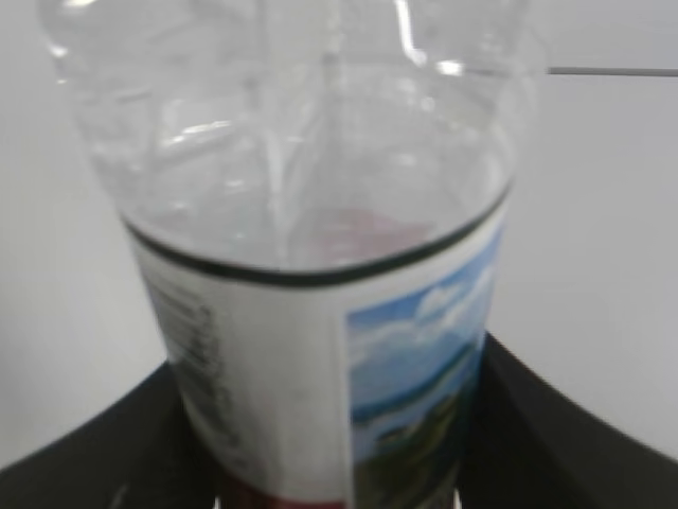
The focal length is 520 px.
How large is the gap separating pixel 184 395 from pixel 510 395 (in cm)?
5.1

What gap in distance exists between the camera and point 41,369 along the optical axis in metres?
0.20

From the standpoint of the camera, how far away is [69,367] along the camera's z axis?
0.22 m

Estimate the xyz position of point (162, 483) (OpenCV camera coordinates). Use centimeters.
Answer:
(-2.4, 3.4, 7.2)

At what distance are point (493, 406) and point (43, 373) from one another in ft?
0.62

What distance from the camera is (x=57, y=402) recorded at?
213 mm

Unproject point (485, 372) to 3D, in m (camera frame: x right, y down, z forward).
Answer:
(0.025, 0.024, 0.089)

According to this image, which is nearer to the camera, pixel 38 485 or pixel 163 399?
pixel 38 485

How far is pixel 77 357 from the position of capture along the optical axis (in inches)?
8.97

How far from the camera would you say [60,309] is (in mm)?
217

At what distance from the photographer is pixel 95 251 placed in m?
0.24

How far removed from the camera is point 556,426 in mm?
73

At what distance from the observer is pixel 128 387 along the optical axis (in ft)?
0.90

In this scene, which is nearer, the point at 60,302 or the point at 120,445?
the point at 120,445

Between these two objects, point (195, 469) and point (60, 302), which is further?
point (60, 302)

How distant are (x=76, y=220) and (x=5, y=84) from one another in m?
0.06

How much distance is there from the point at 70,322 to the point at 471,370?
0.19m
